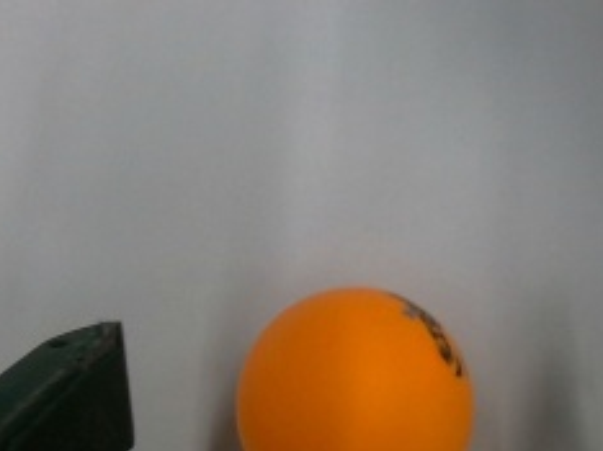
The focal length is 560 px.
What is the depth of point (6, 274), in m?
0.13
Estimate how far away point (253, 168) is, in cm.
13.6
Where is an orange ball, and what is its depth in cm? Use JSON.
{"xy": [354, 380], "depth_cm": 8.2}
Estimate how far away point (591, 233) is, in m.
0.13
